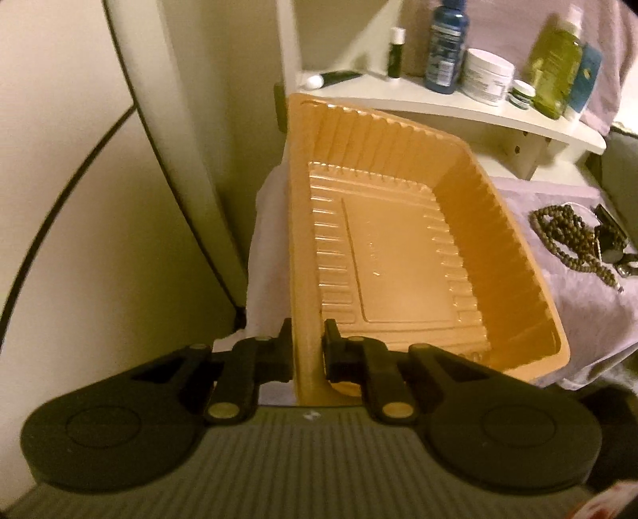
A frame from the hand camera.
the surface at (471, 29) to the orange tray at (399, 248) dist: 30cm.
the surface at (128, 103) to the surface at (94, 199) dist: 14cm.
the surface at (420, 137) to the surface at (368, 250) dist: 14cm.
the surface at (409, 42) to the surface at (423, 230) dist: 24cm.
